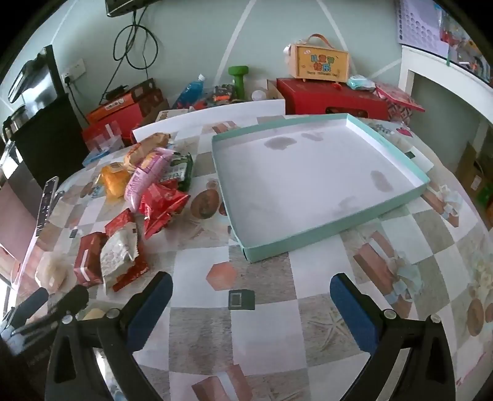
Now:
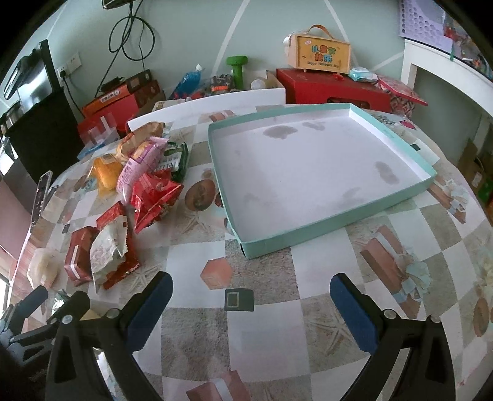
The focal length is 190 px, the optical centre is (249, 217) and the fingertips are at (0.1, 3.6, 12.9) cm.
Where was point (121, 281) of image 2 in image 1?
[130, 284]
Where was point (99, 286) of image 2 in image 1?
[109, 288]
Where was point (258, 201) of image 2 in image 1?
[259, 209]
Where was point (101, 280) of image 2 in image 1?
[111, 282]
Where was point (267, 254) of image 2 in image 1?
[267, 258]
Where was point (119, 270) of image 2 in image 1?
[129, 273]
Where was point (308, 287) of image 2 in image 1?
[304, 288]
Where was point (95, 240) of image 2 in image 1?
[105, 245]
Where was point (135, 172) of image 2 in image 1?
[143, 182]
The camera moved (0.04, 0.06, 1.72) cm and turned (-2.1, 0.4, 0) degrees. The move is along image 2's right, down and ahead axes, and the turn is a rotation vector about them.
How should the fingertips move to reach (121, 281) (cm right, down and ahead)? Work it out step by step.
Match in image 1: (130, 284)
Lens distortion: too large to triangulate
Depth by eye ≈ 16.7 cm
Right of the camera ≈ -14.3 cm
Down from the camera ≈ 7.1 cm
Offset = (right, down, depth) − fingertips = (-14.3, 7.1, 16.7) − (0.1, 3.6, 12.9) = (-14.4, 3.5, 3.8) cm
If I closed now, would that point be between the fingertips? no
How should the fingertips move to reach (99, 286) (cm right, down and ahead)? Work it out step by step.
Match in image 1: (109, 288)
Lens distortion: too large to triangulate
Depth by eye ≈ 15.5 cm
Right of the camera ≈ -17.1 cm
Down from the camera ≈ 7.8 cm
Offset = (right, down, depth) − fingertips = (-17.1, 7.8, 15.5) − (0.1, 3.6, 12.9) = (-17.2, 4.2, 2.6) cm
If I closed now, would that point be between the fingertips? no
